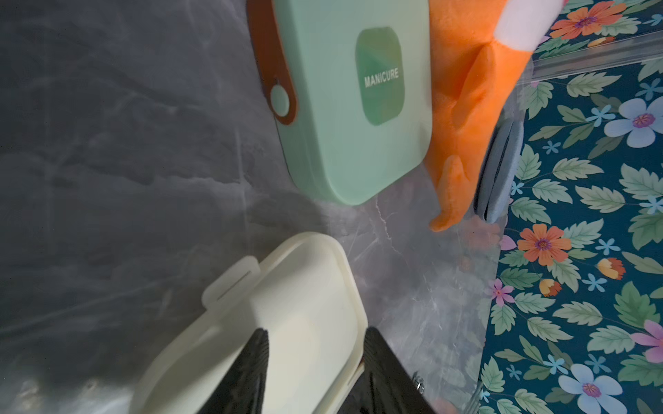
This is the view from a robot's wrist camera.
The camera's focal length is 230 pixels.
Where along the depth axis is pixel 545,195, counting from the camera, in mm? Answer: Close to 535 millimeters.
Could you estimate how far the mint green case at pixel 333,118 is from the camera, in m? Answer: It's roughly 0.099 meters from the lens.
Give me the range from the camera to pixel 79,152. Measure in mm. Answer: Approximately 69 millimeters.
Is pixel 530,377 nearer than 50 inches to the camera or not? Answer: yes
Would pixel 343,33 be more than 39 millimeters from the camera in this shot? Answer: yes
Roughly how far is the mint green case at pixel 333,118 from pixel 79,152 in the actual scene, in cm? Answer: Looks like 8.6 centimeters.
